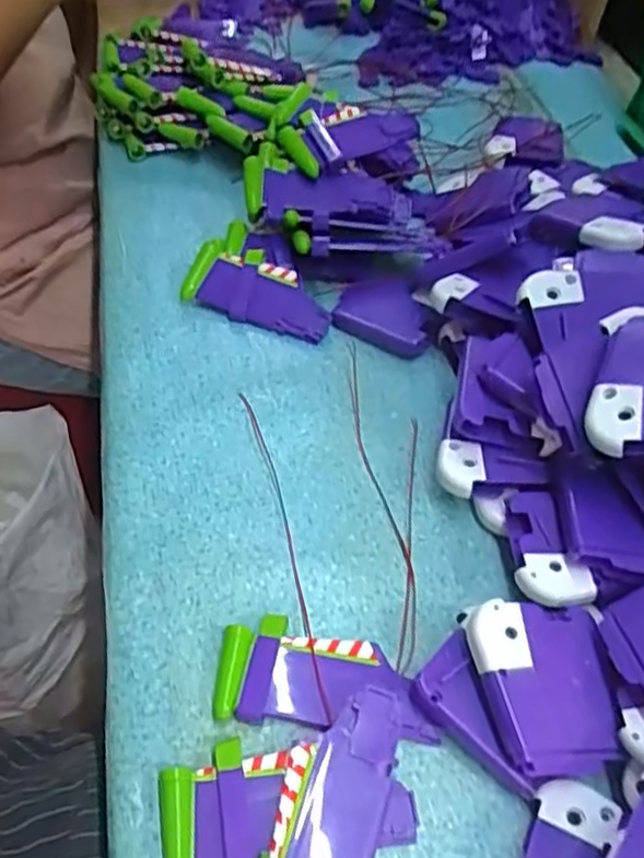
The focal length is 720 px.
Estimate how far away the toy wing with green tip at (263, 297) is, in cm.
41.5
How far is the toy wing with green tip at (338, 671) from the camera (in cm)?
28.6
